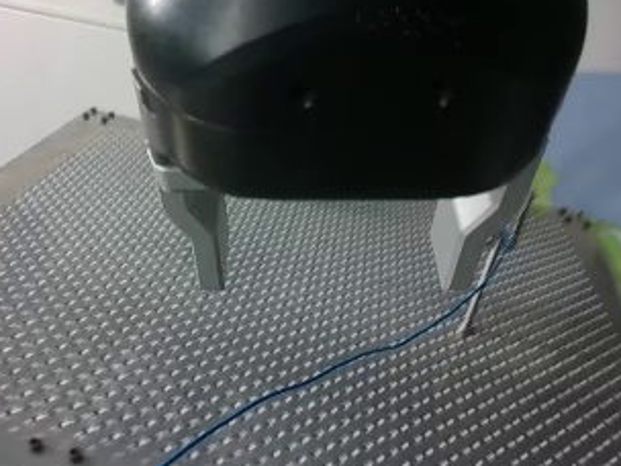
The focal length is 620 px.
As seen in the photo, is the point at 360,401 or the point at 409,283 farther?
the point at 409,283

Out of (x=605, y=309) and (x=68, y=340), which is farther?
(x=605, y=309)

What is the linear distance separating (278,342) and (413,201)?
419mm

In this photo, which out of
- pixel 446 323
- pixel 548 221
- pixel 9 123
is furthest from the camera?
pixel 9 123

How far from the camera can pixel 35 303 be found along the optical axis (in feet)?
1.869

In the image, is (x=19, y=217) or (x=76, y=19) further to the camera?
(x=76, y=19)

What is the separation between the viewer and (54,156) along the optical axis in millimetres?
849

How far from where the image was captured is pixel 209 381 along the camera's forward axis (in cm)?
52.3

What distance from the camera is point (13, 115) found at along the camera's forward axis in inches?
60.83

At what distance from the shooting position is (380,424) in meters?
0.517

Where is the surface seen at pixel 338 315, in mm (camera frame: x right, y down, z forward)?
(29, 86, 641)

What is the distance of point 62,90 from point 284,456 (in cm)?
129.3

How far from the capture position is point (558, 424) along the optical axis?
0.559 m

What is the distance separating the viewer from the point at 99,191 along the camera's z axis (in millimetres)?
785

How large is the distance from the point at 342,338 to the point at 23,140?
1280mm

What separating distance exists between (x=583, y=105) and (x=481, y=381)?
886 millimetres

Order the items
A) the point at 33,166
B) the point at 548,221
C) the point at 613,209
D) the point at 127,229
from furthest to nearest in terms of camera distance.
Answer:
1. the point at 613,209
2. the point at 548,221
3. the point at 33,166
4. the point at 127,229

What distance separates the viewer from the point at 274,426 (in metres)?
0.492

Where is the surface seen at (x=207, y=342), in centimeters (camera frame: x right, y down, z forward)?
(-9.5, 10.1, 56.6)

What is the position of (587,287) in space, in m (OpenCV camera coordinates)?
(0.347, 0.069, 0.797)

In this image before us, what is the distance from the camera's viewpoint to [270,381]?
0.538m

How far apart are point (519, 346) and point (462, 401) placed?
0.418ft

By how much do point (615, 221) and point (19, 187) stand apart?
0.983 m
